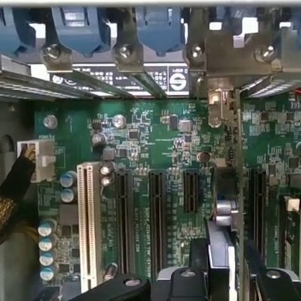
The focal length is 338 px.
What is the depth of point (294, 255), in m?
0.211
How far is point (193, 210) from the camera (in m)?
0.206
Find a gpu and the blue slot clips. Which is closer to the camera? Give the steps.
Gpu: at (222, 274), depth ≈ 12.3 cm
Blue slot clips: at (156, 26), depth ≈ 8.3 cm
Depths: 8.3 < 12.3
Closer: blue slot clips
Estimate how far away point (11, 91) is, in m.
0.145
